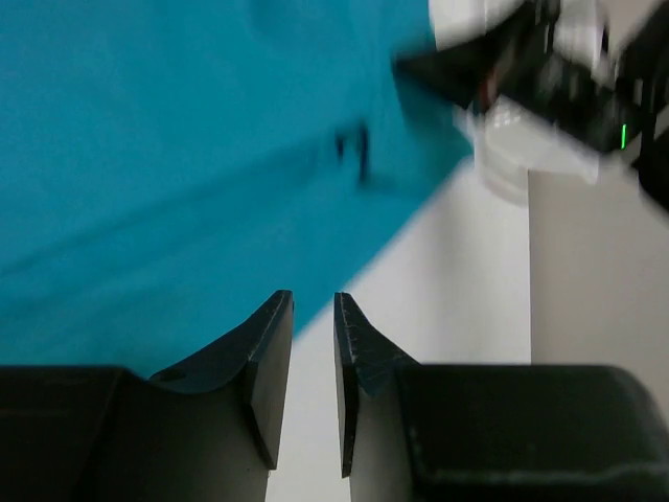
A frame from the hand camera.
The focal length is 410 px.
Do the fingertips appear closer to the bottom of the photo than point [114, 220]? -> yes
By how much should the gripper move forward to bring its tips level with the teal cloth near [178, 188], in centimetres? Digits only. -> 8.1
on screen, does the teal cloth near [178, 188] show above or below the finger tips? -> above
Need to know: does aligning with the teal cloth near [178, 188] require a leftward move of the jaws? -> yes
